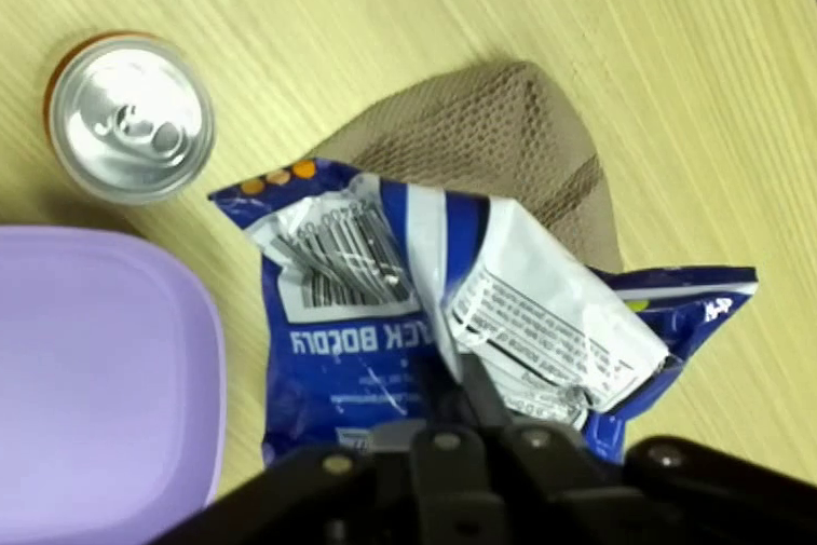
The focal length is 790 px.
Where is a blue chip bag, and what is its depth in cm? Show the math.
Location: (413, 269)
Edges: (265, 309), (734, 311)
Size in the image = sqrt((734 - 265)**2 + (311 - 309)**2) = 469 px
Actual size ~ 10.3 cm
Depth = focal length * actual size / size in the image = 790 * 10.3 / 469 = 17.3 cm
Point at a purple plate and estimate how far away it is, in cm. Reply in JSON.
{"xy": [1, 364], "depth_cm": 37.0}
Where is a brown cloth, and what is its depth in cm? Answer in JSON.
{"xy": [476, 132], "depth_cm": 38.5}
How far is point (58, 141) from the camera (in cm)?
25.4
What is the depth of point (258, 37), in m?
0.363
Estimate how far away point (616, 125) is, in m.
0.441
